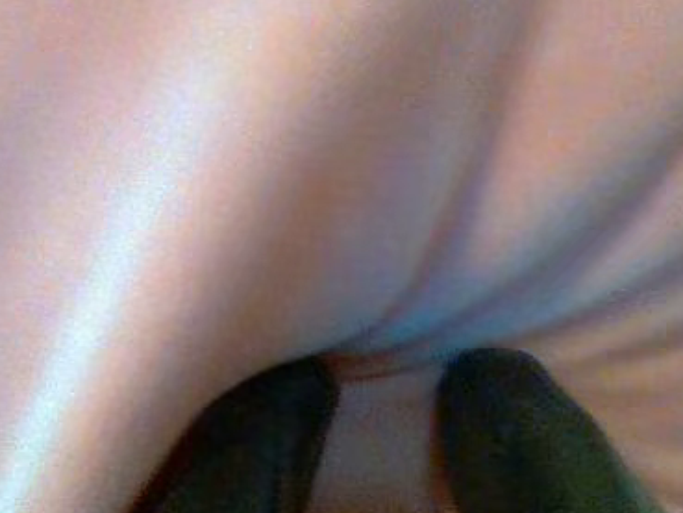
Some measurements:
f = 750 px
the surface at <652, 465> depth (from camera) ... 105 mm
depth of the pink cloth @ <374, 360> ... 93 mm
dist the surface at <565, 76> to the pink cloth @ <374, 360> ... 39 mm
the surface at <121, 221> to the surface at <371, 460> straight line ... 46 mm
true distance the surface at <62, 328> to the surface at <556, 163> ... 53 mm
the surface at <556, 163> z distance from camera ... 82 mm
